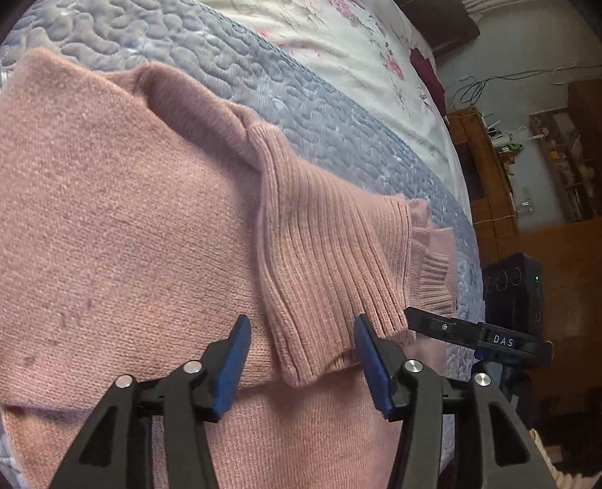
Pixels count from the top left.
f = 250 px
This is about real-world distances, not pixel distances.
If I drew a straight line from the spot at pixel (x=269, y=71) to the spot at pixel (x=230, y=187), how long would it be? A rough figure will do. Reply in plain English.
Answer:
Best guess: 16 cm.
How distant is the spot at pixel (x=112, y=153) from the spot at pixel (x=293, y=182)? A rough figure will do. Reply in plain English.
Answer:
My estimate is 10 cm.
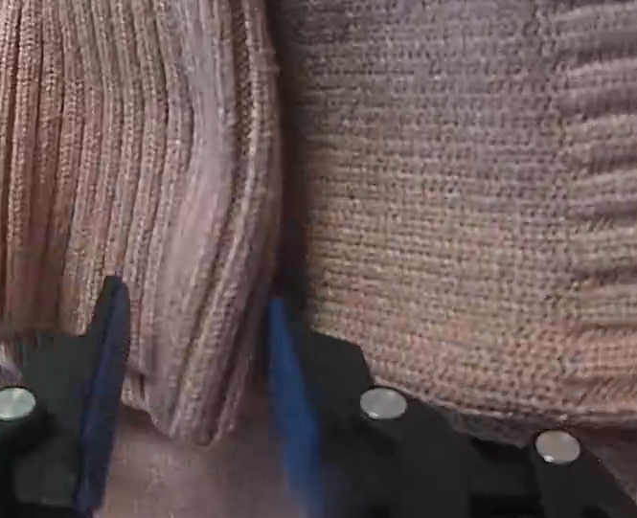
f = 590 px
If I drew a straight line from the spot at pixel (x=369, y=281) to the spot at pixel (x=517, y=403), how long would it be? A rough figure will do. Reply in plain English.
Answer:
Best guess: 4 cm.
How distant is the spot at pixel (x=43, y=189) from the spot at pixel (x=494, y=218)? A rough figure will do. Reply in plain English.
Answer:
My estimate is 12 cm.
